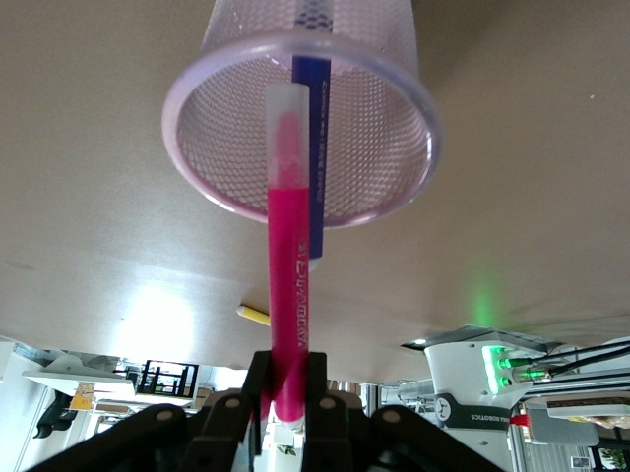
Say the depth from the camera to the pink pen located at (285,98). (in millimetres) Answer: 115 mm
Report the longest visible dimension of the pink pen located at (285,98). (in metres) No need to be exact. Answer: 0.12 m
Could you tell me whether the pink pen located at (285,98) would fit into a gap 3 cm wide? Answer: yes
